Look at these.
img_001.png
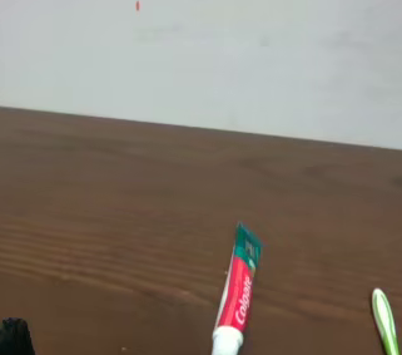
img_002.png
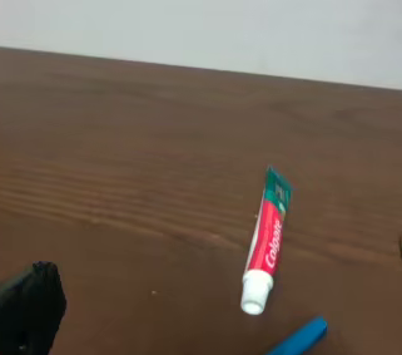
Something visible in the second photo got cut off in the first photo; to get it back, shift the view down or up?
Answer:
Down.
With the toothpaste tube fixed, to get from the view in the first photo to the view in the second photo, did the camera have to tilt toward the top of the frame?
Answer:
No.
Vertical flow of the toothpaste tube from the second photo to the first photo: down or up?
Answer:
Down.
